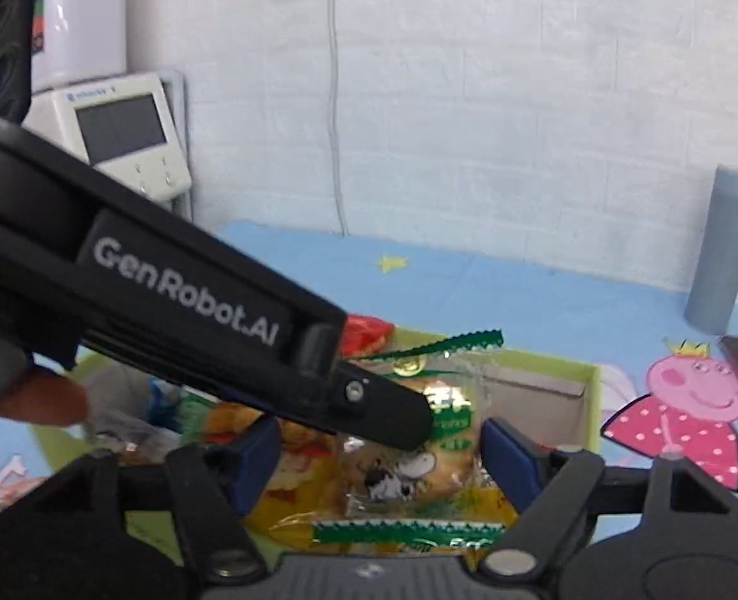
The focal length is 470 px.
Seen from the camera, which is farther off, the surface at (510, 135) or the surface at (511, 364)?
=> The surface at (510, 135).
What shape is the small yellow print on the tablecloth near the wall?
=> A star
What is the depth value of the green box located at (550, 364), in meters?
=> ~0.250 m.
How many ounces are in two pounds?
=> There are 32 ounces in two pounds.
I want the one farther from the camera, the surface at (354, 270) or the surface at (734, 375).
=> The surface at (354, 270).
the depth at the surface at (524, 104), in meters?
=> ~0.541 m.
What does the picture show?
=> A black gripper with blue pads is at a clear-wrapped snack over a green-edged box of packaged snacks, on a light blue table covering in front of a white brick-patterned wall.
